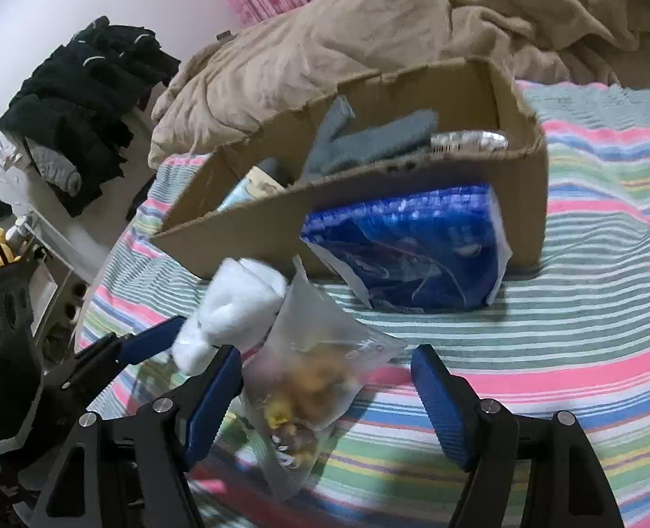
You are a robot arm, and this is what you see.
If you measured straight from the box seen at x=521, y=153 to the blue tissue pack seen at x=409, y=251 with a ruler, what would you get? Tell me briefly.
51 mm or so.
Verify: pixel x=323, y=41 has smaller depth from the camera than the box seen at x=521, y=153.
no
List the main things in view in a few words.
Cardboard box, blue package, white fabric bundle, clear bag, grey fabric item, striped sheet, beige blanket, dark clothes, gripper
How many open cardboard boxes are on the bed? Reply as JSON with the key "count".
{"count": 1}
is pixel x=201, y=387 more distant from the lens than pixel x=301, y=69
no
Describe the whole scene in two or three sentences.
A robot gripper reaches over a bed covered with a striped, multicoloured sheet, where an open cardboard box holds a grey glove-like item and a few other things. In front of the box are a blue plastic package, a bundle of white fabric and a clear zip bag with small colourful items inside. A beige blanket lies behind, and dark clothes are piled at the upper left.
